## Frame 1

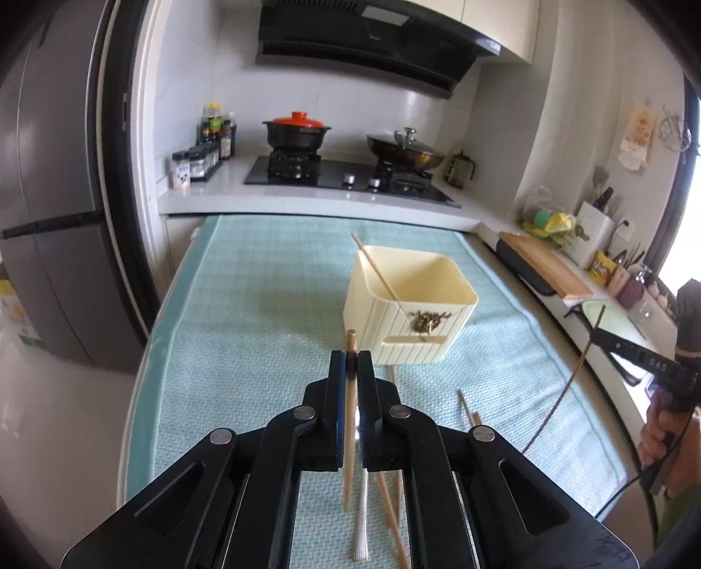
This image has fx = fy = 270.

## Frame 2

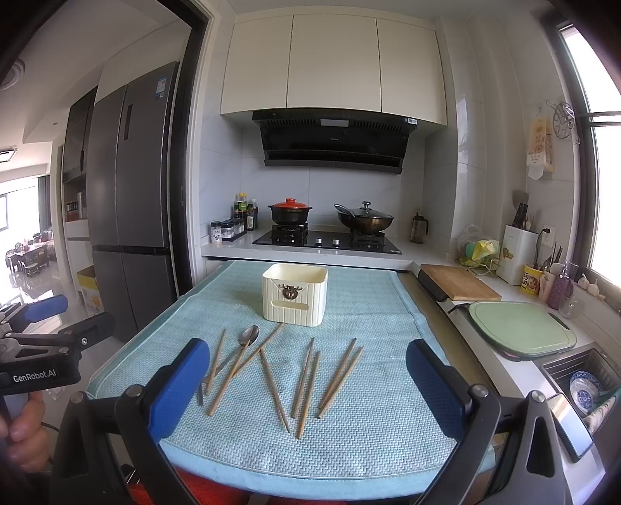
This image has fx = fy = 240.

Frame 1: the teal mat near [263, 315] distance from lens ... 42 cm.
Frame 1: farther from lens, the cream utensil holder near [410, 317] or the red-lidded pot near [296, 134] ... The red-lidded pot.
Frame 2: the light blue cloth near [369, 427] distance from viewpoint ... 32 cm.
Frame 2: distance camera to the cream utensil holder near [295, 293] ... 59 cm.
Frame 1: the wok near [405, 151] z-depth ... 82 cm.
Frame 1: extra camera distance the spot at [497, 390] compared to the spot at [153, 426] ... 14 cm.
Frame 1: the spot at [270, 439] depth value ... 6 cm.
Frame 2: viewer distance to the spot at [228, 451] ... 26 cm.
